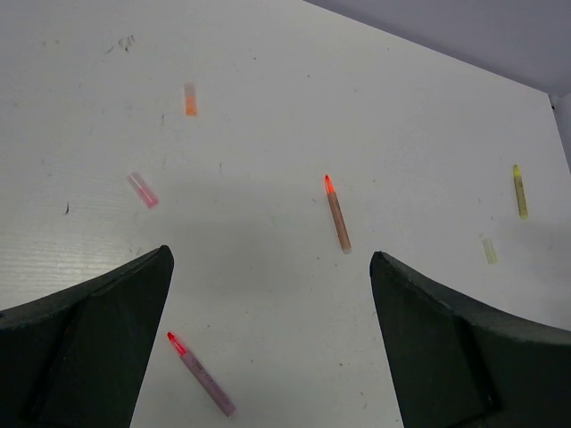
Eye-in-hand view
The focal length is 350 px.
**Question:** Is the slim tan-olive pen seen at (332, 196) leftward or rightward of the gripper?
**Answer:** It's right for the slim tan-olive pen seen at (332, 196).

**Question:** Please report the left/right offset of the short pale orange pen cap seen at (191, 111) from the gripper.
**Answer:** 11.1cm left, approximately.

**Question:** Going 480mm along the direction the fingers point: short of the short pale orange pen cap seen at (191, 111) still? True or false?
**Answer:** false

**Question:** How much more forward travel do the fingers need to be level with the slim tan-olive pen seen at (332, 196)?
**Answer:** Close to 23.6cm.

